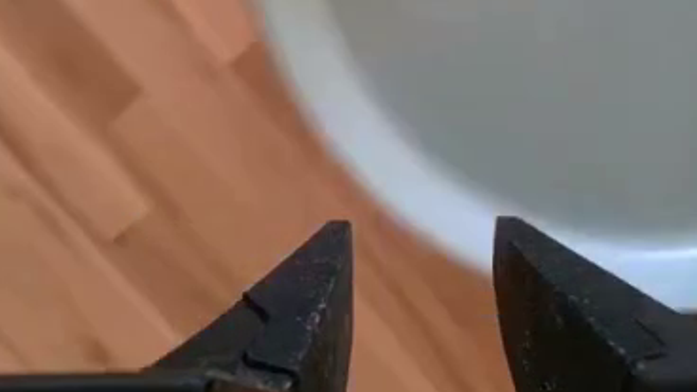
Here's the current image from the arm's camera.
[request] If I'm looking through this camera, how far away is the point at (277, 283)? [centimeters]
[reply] Somewhere near 7.9cm.
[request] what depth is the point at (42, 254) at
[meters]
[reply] About 0.371m.
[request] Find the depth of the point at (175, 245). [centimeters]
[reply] 36.0cm.
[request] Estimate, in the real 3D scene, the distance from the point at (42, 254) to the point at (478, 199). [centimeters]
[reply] I get 29.2cm.
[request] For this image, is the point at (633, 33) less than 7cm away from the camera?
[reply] No
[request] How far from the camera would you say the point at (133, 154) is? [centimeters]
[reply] 34.5cm from the camera.
